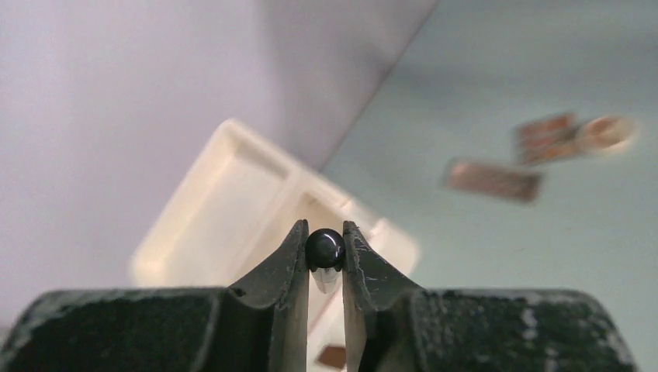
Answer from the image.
Q: Check which of the point at (430, 269) and the dark tube near (324, 248) is farther from the camera.
A: point at (430, 269)
Q: Find the distance between the point at (271, 151) and the camera. I need it in mm. Just the number.
A: 413
Q: Please compute the straight-line distance between the dark tube near (324, 248) and the point at (430, 269). I need it in mm. Just the number.
A: 421
